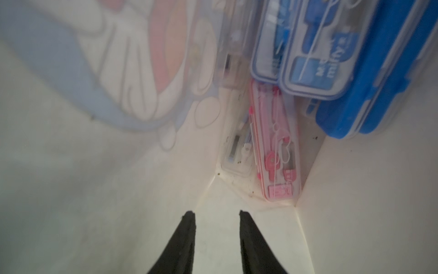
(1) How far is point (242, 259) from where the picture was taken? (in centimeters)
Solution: ~8.7 cm
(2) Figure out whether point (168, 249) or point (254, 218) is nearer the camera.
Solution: point (168, 249)
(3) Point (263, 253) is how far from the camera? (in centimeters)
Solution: ~6.4 cm
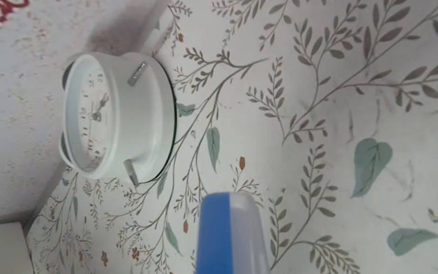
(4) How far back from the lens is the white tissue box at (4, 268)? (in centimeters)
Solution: ~55.4 cm
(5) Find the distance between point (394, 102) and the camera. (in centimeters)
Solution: ~15.6 cm
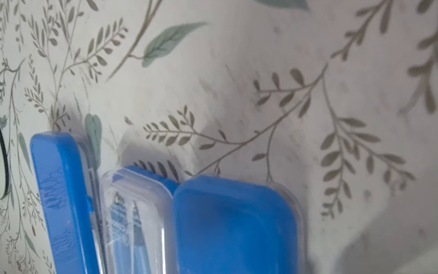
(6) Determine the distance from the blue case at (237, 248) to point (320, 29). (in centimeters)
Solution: ~6.8 cm
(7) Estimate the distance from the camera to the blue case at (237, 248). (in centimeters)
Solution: ~10.1 cm
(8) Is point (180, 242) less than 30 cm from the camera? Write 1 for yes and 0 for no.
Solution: 1
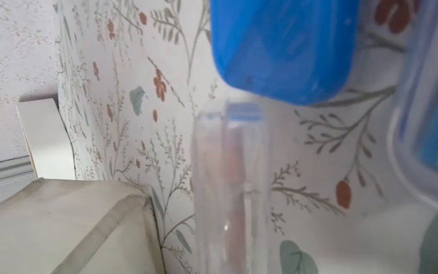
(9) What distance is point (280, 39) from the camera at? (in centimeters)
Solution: ~8.2 cm
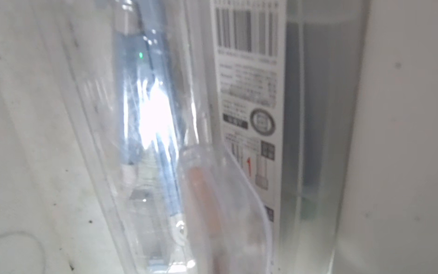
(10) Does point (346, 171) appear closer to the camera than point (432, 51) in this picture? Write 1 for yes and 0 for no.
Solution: 0
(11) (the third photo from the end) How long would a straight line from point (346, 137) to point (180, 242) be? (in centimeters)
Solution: ~7.2 cm
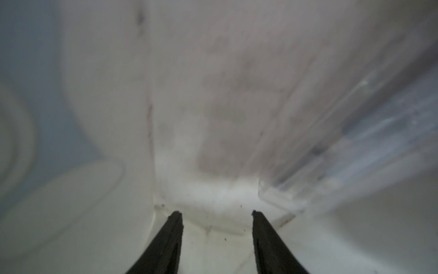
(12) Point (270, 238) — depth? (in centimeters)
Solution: ~7.1 cm
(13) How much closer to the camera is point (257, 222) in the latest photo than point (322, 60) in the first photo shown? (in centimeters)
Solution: 2.8 cm
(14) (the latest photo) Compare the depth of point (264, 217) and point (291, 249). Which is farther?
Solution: point (291, 249)
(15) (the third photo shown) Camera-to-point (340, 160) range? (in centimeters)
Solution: ~9.1 cm
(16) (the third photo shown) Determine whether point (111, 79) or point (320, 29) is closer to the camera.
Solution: point (320, 29)
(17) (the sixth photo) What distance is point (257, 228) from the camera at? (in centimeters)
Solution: ~8.5 cm
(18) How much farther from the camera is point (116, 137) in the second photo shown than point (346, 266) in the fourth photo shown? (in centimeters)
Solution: 15.3 cm
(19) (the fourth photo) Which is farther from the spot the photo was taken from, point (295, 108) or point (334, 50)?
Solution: point (295, 108)
